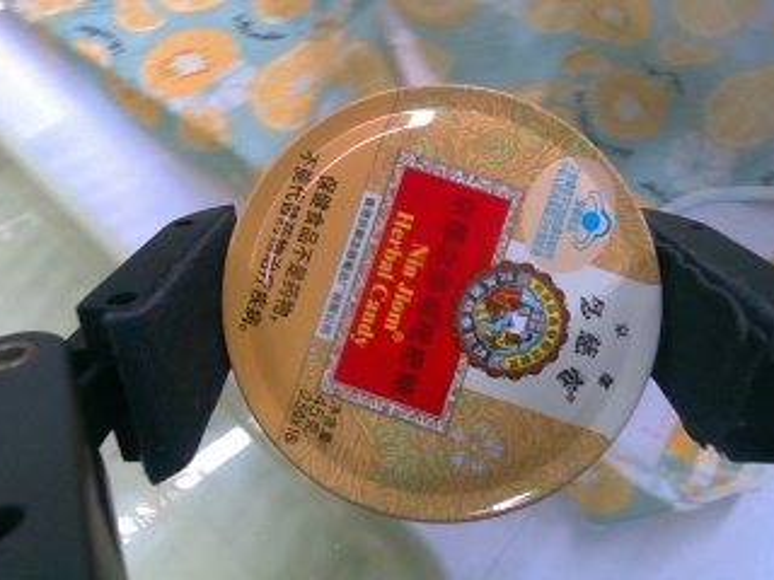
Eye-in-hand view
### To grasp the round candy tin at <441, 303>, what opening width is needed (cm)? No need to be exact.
6 cm.

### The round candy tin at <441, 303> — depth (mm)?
76 mm.

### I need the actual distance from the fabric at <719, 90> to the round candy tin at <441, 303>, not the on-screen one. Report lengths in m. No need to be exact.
0.31 m.

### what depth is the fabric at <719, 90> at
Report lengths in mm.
299 mm.

